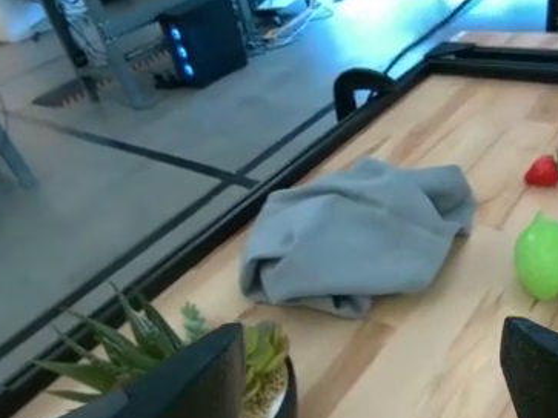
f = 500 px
Prompt: Is the potted plant left or right of the gripper, and by how much? (Unit: millimetres) Answer in JSON. Count right as positive.
Response: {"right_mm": -119}

Prompt: Compute the up-down displacement of the potted plant from the gripper's pointing axis in the gripper frame. (Unit: millimetres) Answer in JSON. Use signs: + is up.
Response: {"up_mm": -95}

Prompt: Work out how far the gripper fingertips are from the grey cloth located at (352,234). (Unit: millimetres) Answer in JSON.
Response: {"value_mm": 318}

Prompt: What's the distance from my viewpoint to the potted plant? (Unit: millimetres) Answer in JSON.
Response: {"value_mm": 286}

